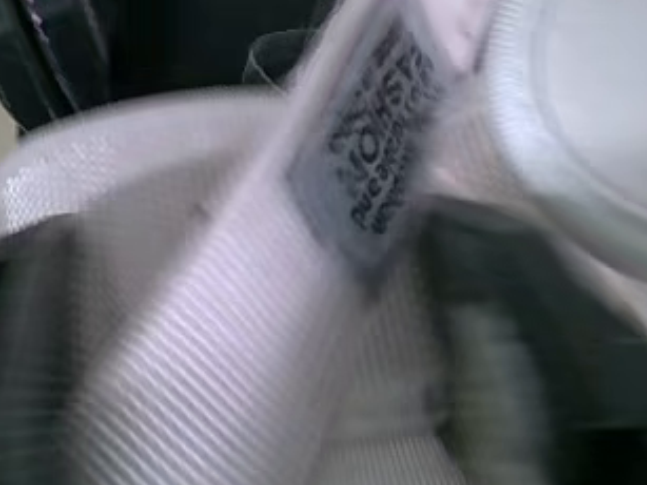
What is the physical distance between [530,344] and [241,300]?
2.8cm

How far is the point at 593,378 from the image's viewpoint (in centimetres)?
7.3

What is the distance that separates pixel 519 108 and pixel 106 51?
0.216 ft

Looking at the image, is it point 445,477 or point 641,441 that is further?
point 445,477

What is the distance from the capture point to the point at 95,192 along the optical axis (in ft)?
0.337

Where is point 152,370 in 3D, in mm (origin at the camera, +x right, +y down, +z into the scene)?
(-17, 13, 80)

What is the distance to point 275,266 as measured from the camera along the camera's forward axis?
0.089m

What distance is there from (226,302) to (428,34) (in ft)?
0.137

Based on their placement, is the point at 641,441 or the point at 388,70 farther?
the point at 388,70

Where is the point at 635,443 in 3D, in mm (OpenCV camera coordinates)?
(24, 16, 71)

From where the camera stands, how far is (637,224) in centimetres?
8.6

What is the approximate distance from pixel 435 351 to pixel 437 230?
0.013 metres

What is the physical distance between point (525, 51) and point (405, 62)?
14 millimetres

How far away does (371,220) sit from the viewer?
0.310 ft

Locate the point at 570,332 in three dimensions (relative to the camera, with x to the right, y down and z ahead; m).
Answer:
(0.021, 0.008, 0.077)

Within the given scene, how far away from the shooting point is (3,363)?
68 mm

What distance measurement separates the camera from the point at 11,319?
0.072 meters

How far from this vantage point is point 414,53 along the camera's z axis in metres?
0.100

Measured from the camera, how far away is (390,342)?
0.095 m

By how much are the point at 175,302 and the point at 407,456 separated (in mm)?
33
